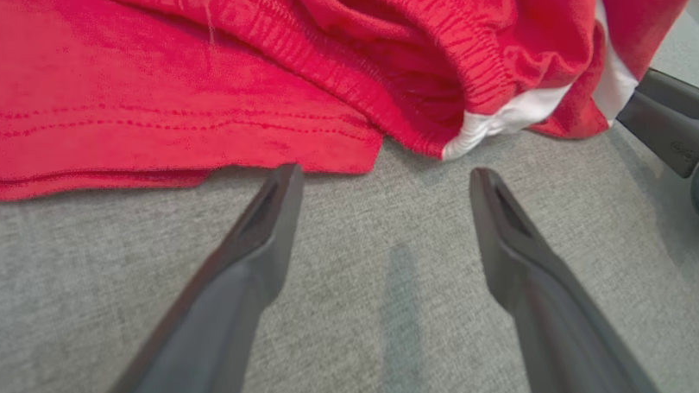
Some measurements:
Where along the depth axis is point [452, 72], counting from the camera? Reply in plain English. It's roughly 5.1 inches from the lens.
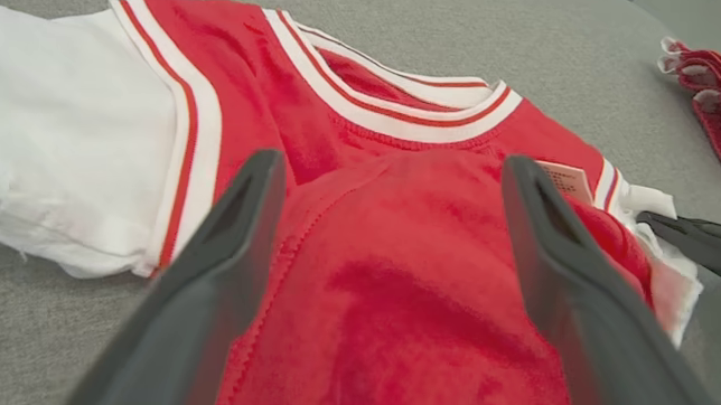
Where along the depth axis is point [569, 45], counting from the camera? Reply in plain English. It's roughly 16.8 inches from the lens.
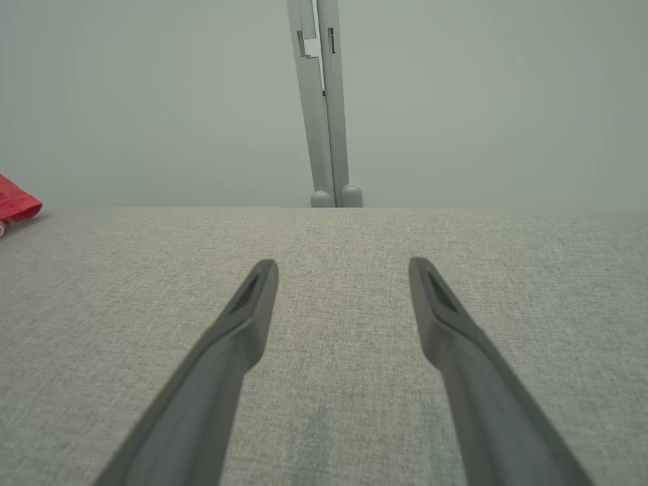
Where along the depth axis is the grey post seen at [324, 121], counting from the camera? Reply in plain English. It's roughly 22.0 inches from the lens.
